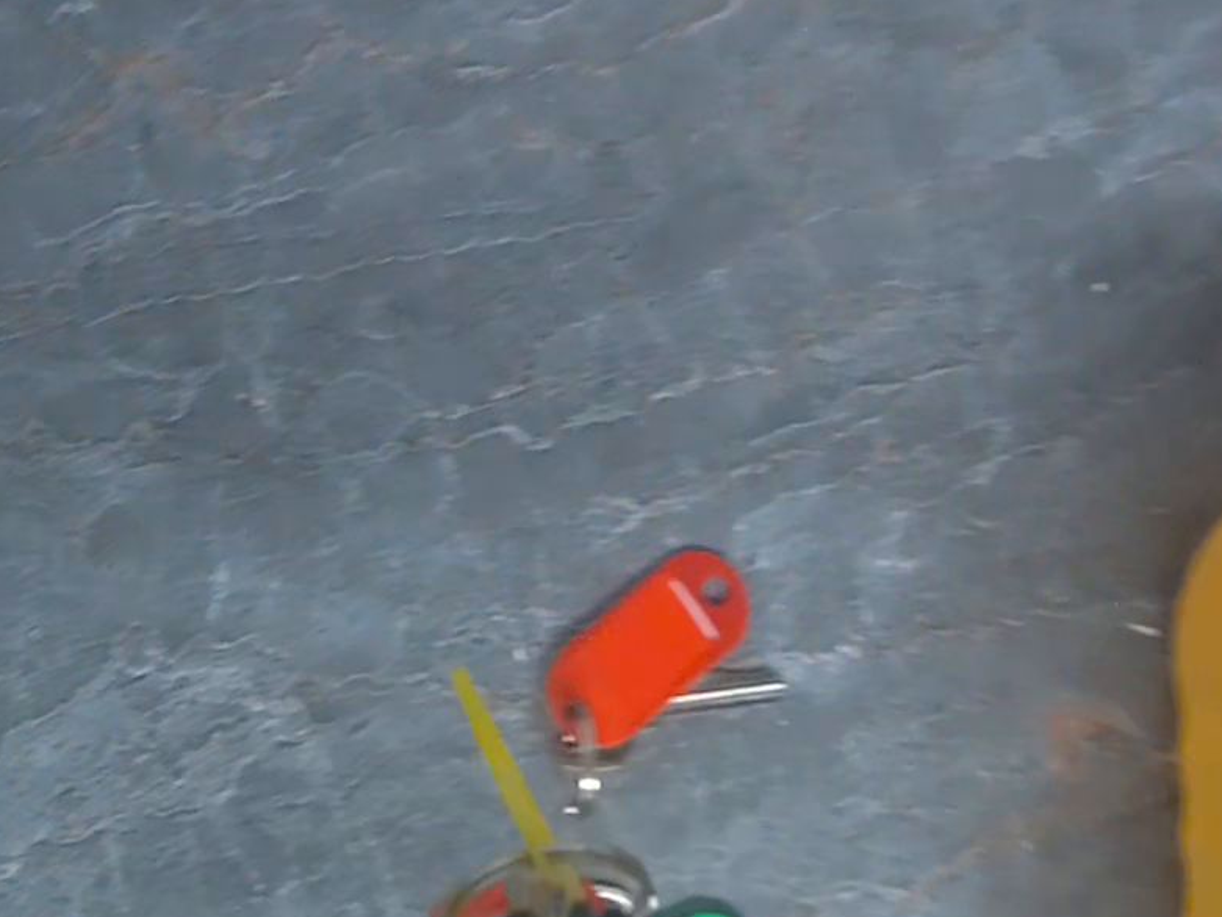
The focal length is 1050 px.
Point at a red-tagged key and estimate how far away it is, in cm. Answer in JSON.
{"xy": [668, 629], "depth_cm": 22.7}
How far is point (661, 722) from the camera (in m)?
0.227
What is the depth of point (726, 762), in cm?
22.6
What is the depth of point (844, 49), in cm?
25.2
